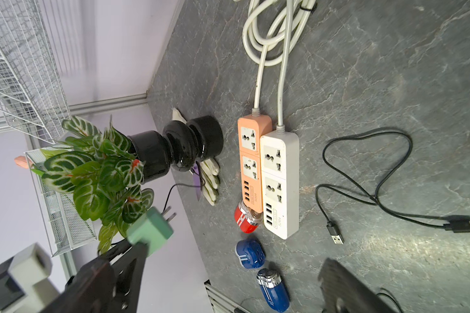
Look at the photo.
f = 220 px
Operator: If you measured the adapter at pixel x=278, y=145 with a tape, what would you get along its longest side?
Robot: 0.160 meters.
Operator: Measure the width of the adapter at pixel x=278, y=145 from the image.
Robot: 0.055 meters.
